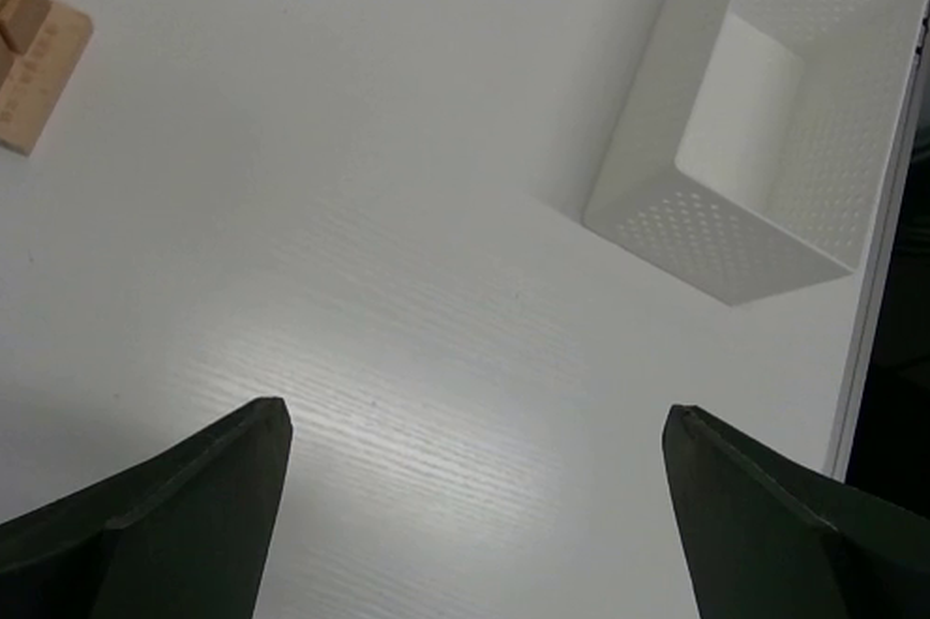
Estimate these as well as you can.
Q: If the smaller block at pixel (27, 8) were pushed directly toward the centre of the photo, which way would it move in the image, right or left?
A: Right
Q: From the point of view of a person staring straight into this camera, is the rectangular block at pixel (14, 120) toward their right or left?
A: Right
